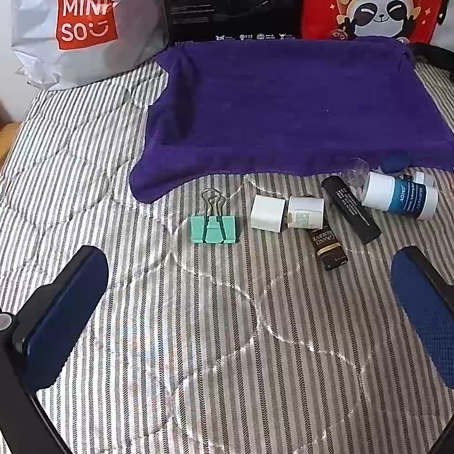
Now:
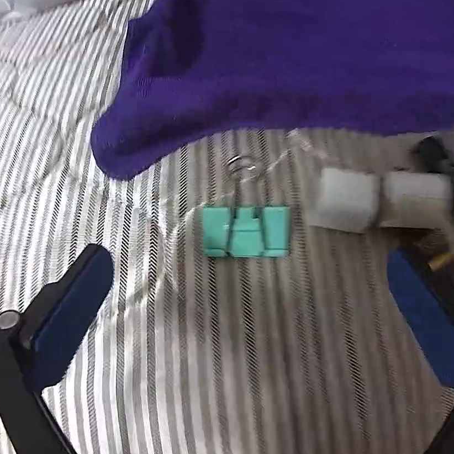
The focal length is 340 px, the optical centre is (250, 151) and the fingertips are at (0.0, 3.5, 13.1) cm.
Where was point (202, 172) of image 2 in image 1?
[192, 198]
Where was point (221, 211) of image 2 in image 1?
[200, 218]
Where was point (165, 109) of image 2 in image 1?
[172, 164]
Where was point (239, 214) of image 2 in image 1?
[209, 219]
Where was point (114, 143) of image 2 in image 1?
[143, 183]
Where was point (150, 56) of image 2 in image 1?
[162, 131]
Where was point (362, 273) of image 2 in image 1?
[280, 254]
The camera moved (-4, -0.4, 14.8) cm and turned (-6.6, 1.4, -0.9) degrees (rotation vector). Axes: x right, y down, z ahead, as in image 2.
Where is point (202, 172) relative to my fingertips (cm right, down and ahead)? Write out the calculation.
Same point in image 1: (192, 198)
Lens distortion: too large to triangulate
Depth by eye ≈ 19.5 cm
Right of the camera = (x - centre x) × depth / focal length = (202 - 250) × 19.5 / 340 = -2.8 cm
Down from the camera = (y - centre y) × depth / focal length = (172 - 151) × 19.5 / 340 = 1.2 cm
From the fingertips = (right, down, depth) - fingertips = (-2.8, 1.2, 19.5) - (0.0, 3.5, 13.1) = (-2.8, -2.3, 6.4) cm
Would the fingertips close on that exact spot? no
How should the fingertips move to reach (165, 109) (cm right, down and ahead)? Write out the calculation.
Same point in image 1: (172, 164)
Lens distortion: too large to triangulate
Depth by eye ≈ 17.9 cm
Right of the camera ≈ -4.6 cm
Down from the camera ≈ -2.3 cm
From the fingertips = (right, down, depth) - fingertips = (-4.6, -2.3, 17.9) - (0.0, 3.5, 13.1) = (-4.6, -5.8, 4.8) cm
Would the fingertips close on that exact spot? no
